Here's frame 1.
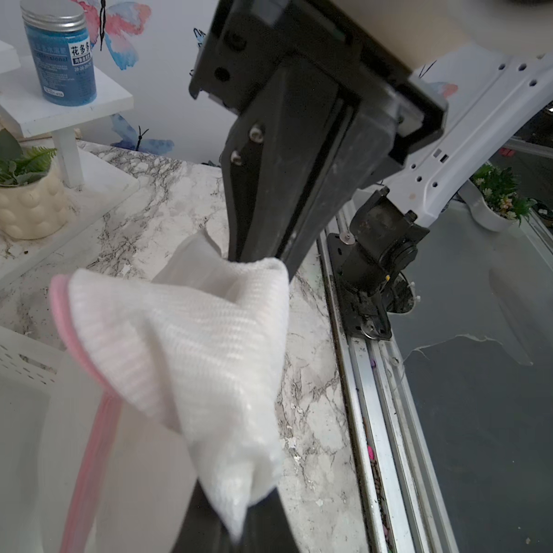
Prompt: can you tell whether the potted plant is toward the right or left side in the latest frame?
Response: Left.

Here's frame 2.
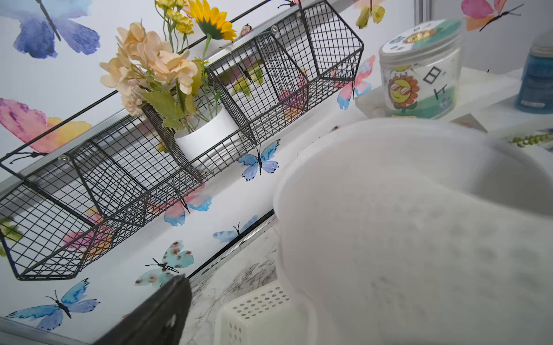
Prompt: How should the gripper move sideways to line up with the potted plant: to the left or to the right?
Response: Left.

